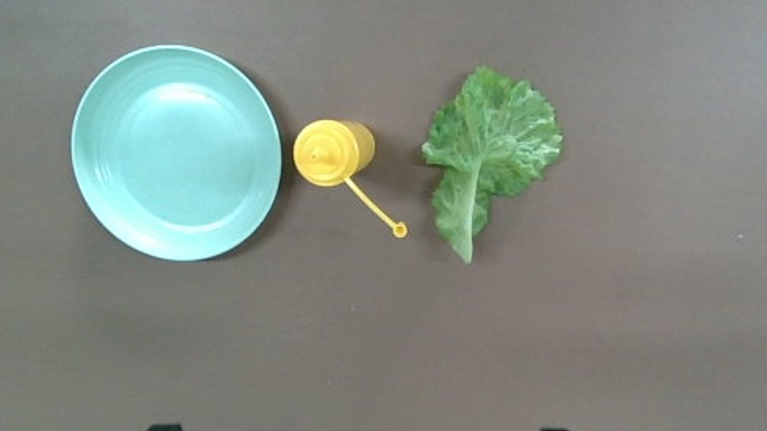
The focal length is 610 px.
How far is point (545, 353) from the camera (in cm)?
60.2
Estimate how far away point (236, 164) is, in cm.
57.6
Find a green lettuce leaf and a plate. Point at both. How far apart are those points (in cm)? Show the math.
Green lettuce leaf: at (494, 138), depth ~ 54.7 cm
Plate: at (175, 146), depth ~ 57.7 cm
Difference across the image ~ 30.0 cm
Depth difference = 57.7 - 54.7 = 3.0 cm
Distance = sqrt(difference across the image**2 + depth difference**2) = sqrt(30.0**2 + 3.0**2) = 30.1 cm
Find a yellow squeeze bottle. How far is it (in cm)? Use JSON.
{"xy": [331, 150], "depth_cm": 42.6}
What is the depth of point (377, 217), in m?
0.586
